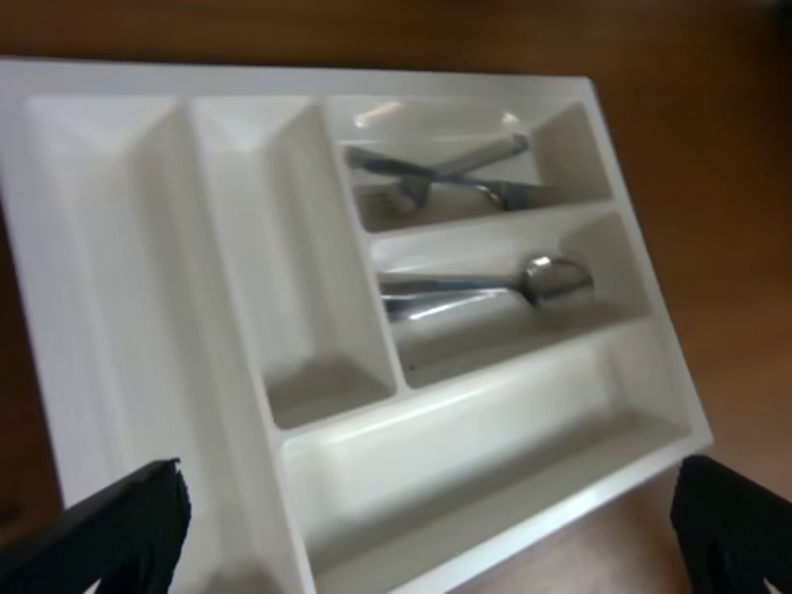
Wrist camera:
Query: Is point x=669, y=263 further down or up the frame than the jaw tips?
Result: up
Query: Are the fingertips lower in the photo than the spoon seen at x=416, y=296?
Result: yes
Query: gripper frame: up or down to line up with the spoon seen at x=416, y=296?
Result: down
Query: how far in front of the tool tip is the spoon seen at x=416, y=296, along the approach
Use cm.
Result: approximately 28.8 centimeters
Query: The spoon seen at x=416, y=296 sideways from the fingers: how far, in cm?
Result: 1.3 centimeters left
